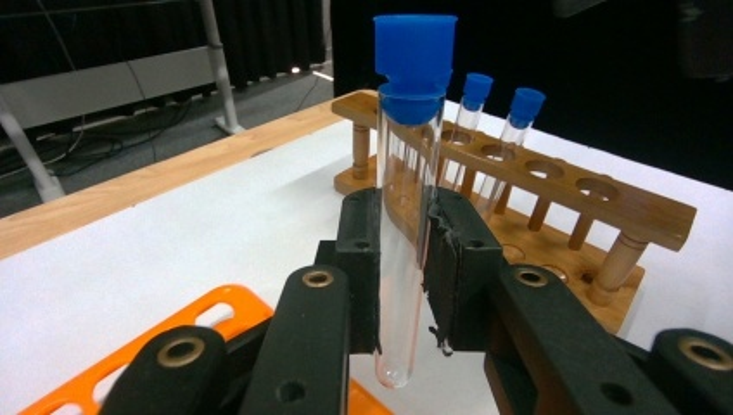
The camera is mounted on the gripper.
### Output the position of the blue-capped test tube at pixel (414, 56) relative to the camera: x, y, z in millimetres, axes x right, y down, z forward.
[8, -24, 59]

